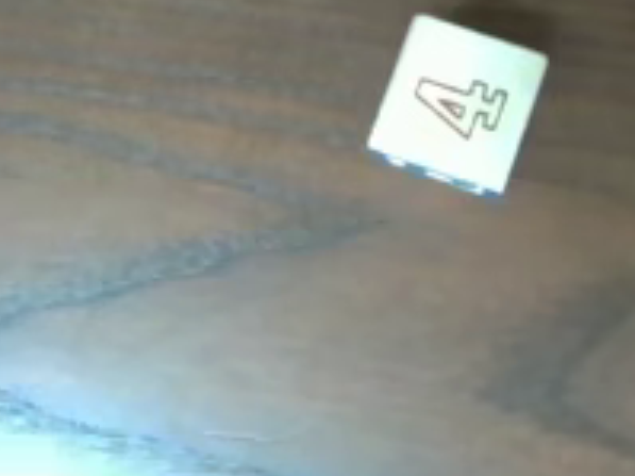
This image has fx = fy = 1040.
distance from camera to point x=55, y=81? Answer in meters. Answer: 0.252 meters
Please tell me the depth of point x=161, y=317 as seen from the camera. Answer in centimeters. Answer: 24.9 centimeters
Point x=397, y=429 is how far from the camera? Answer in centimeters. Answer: 24.3 centimeters
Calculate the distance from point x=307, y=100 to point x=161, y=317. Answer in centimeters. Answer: 6.2 centimeters
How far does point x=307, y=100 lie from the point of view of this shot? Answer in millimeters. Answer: 245 millimeters
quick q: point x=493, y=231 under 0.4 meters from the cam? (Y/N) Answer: Y
